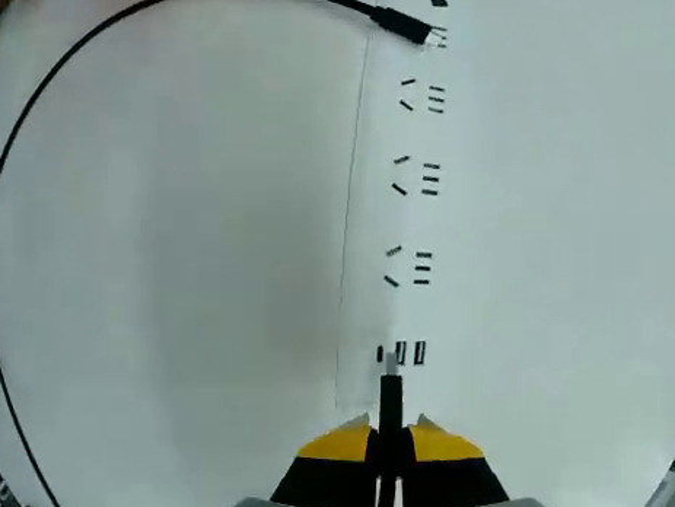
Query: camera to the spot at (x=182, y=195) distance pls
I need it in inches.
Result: 5.2 in
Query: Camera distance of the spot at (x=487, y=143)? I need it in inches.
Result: 5.3 in
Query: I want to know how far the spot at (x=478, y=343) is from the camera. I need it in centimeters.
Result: 14.3 cm
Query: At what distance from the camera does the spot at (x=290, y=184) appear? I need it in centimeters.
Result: 13.3 cm
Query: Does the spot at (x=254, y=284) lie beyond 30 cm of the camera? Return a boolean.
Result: false
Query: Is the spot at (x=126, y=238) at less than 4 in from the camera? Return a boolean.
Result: false
